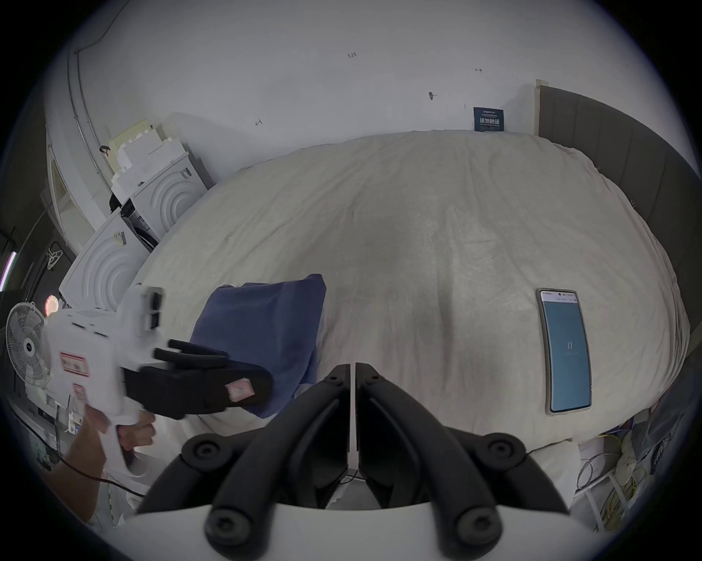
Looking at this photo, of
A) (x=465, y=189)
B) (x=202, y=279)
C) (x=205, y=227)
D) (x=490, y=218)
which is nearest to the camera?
(x=490, y=218)

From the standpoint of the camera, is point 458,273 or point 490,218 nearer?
point 458,273

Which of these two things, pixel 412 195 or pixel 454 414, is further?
pixel 412 195

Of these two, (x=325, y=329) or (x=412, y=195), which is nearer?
(x=325, y=329)

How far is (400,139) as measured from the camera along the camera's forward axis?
714 mm

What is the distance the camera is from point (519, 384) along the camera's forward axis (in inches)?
6.20

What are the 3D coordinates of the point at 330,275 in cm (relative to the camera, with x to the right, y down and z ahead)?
(-3.1, -0.9, 31.7)

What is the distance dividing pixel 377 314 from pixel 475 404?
0.16 meters

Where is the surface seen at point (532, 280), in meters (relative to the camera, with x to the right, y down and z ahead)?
(0.255, 0.000, 0.219)

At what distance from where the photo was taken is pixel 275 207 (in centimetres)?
52.3

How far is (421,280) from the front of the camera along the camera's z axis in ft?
0.89

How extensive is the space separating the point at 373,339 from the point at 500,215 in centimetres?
31.8

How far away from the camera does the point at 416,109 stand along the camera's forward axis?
782mm

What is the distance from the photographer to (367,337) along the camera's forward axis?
24.3cm

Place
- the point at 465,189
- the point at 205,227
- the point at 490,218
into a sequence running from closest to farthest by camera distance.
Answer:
1. the point at 490,218
2. the point at 465,189
3. the point at 205,227

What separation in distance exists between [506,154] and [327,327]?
28.26 inches

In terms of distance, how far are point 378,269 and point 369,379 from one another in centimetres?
22.4

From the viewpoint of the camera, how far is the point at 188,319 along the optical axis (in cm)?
34.4

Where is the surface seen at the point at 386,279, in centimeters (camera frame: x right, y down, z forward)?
(5.0, -0.2, 28.6)

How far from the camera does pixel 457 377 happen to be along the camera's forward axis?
0.19 m

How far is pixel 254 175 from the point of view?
0.86 meters

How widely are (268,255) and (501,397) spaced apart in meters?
0.43

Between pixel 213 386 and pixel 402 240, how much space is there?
31.0cm
